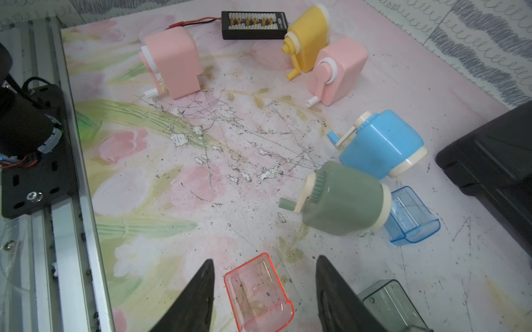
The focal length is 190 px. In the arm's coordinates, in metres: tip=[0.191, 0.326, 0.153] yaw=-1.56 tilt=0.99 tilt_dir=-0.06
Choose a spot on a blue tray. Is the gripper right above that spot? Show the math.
Blue tray: at (411, 215)
Spot straight below the gripper: (252, 273)
Error right in the picture ≈ 0.216 m
Error up in the picture ≈ 0.067 m
Picture right, in the arm's axes = (cos(yaw), sin(yaw)) = (cos(-1.56), sin(-1.56)) = (0.011, -1.000)
Picture up, in the arm's axes = (-sin(yaw), cos(yaw)) = (1.000, 0.011)
Move = error right * picture right + error up * picture up = 0.216 * (0.011, -1.000) + 0.067 * (1.000, 0.011) = (0.069, -0.215) m
Goal = tip + move = (0.191, 0.326) + (0.069, -0.215) = (0.260, 0.111) m
Length of the move = sqrt(0.069^2 + (-0.215)^2) = 0.226 m
Lined up (within 0.02 m)? 0.226 >= 0.02, so no
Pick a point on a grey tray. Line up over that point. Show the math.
Grey tray: at (391, 304)
Spot straight below the gripper: (252, 273)
Error right in the picture ≈ 0.159 m
Error up in the picture ≈ -0.028 m
Picture right, in the arm's axes = (cos(yaw), sin(yaw)) = (cos(-1.56), sin(-1.56)) = (0.011, -1.000)
Picture up, in the arm's axes = (-sin(yaw), cos(yaw)) = (1.000, 0.011)
Move = error right * picture right + error up * picture up = 0.159 * (0.011, -1.000) + (-0.028) * (1.000, 0.011) = (-0.026, -0.159) m
Goal = tip + move = (0.191, 0.326) + (-0.026, -0.159) = (0.165, 0.167) m
Length of the move = sqrt((-0.026)^2 + (-0.159)^2) = 0.161 m
Lined up to begin with (within 0.02 m)? 0.161 >= 0.02, so no
